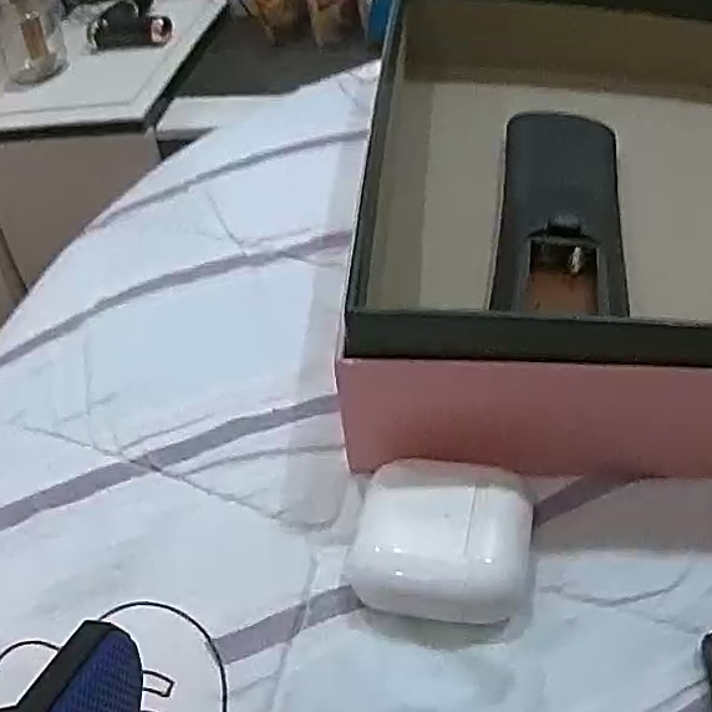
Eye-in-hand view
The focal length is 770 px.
Question: Width of the small white rounded earbud case please. Answer in mm. Format: JSON
Answer: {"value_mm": 42}

Question: What distance separates the dark-rimmed pink box from the camera, in mm? Format: JSON
Answer: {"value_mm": 349}

Question: camera to the small white rounded earbud case distance pls
Answer in mm. Format: JSON
Answer: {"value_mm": 181}

